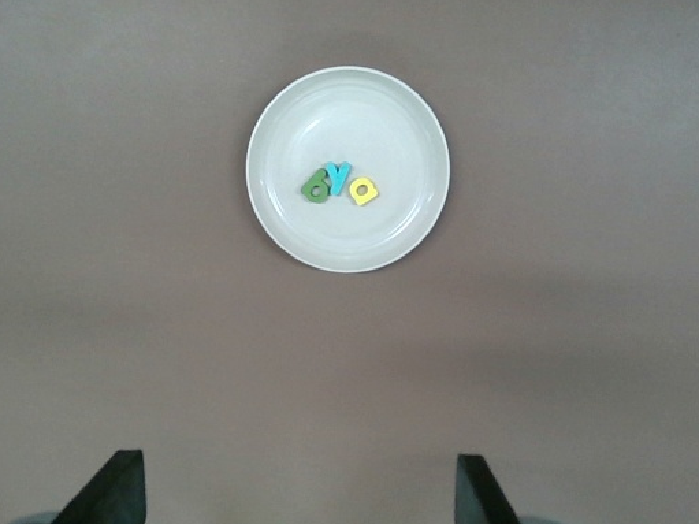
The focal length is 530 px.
**Compared to 0.1 m, is the plate seen at (346, 114) wider?
(1) No (2) Yes**
2

